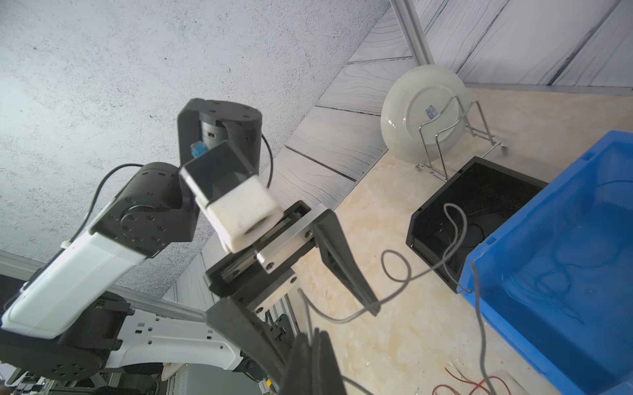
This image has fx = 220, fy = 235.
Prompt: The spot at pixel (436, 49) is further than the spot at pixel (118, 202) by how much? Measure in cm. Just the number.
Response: 37.8

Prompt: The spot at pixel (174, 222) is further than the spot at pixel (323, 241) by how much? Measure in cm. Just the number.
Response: 3.7

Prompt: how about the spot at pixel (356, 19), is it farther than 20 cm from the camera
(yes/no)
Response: yes

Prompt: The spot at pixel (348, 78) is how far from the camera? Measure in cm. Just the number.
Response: 57.1

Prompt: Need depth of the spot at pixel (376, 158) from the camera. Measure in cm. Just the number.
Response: 65.3

